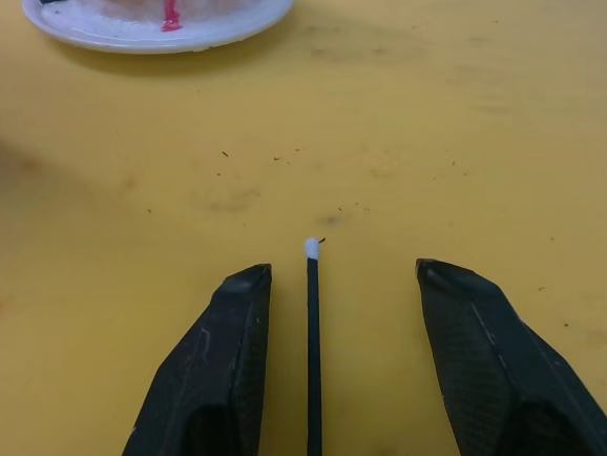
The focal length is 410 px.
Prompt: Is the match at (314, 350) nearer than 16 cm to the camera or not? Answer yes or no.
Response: yes

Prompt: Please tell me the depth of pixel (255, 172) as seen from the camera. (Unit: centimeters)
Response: around 13.7 cm

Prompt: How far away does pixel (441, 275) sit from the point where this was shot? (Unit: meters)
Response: around 0.087 m

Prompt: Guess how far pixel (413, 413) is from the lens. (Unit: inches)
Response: around 3.5 in

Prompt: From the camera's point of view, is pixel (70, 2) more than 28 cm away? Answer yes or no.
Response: no

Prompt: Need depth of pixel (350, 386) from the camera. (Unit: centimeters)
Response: around 9.2 cm

